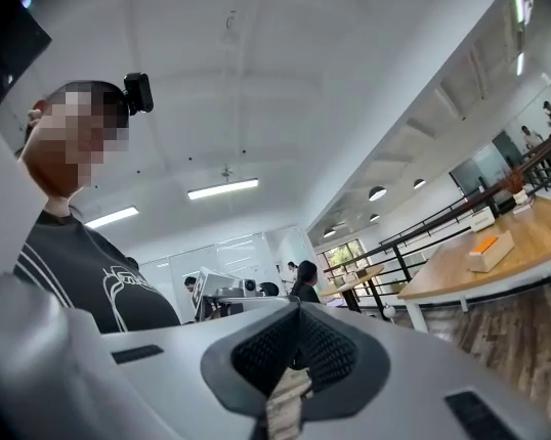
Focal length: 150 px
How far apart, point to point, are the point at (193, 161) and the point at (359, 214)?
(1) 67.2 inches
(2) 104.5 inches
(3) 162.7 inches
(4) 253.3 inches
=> 4
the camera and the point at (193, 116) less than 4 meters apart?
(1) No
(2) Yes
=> 2
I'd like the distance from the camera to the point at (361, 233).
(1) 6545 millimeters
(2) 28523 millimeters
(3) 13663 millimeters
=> 1
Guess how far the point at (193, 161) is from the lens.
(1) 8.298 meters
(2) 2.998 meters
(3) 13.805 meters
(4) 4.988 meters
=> 2
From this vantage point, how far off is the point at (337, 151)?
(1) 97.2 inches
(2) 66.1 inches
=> 1
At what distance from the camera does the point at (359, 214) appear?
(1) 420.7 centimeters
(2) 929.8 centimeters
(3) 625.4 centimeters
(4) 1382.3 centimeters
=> 3
